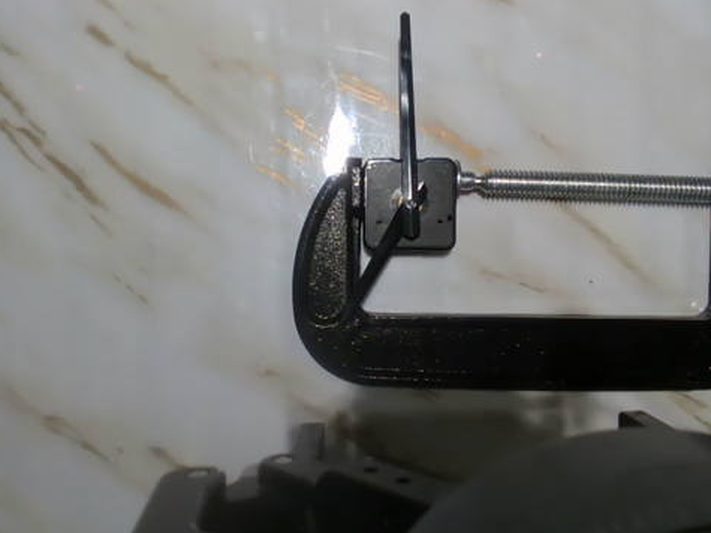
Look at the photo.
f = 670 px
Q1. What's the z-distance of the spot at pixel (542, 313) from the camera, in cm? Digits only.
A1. 43.0

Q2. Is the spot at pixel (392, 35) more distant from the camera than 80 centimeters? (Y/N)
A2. N

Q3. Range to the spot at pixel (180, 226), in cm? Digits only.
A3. 42.7

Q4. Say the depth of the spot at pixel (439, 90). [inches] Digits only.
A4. 16.7

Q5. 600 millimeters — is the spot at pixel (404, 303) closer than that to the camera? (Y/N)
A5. Y

